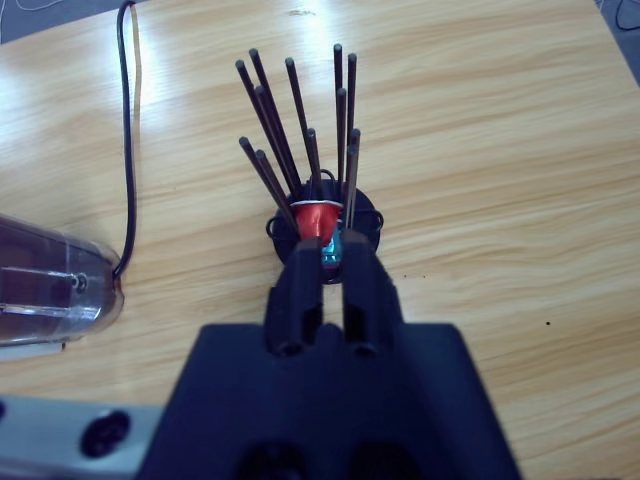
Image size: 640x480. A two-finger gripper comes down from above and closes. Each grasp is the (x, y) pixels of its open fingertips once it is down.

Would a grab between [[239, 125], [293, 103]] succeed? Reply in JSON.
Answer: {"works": true}

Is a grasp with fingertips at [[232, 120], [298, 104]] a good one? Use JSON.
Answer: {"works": true}

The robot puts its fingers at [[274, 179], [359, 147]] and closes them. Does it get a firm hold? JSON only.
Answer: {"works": false, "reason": "finger_hits_object"}

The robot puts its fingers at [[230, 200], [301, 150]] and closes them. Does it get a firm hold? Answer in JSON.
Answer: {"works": true}

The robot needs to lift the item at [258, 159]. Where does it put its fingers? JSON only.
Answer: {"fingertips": [[253, 207], [302, 174]]}

